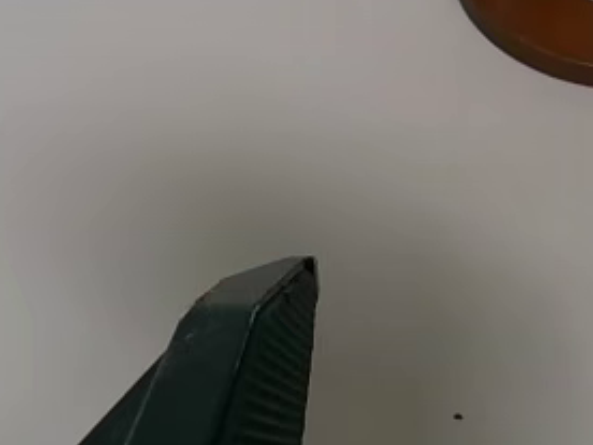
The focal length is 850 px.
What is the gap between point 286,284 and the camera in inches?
3.51

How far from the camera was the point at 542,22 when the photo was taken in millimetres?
259

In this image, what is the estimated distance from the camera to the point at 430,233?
235 millimetres

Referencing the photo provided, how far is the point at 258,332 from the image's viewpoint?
0.08m

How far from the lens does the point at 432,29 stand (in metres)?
0.27

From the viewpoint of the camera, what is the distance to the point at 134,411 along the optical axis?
0.230 ft
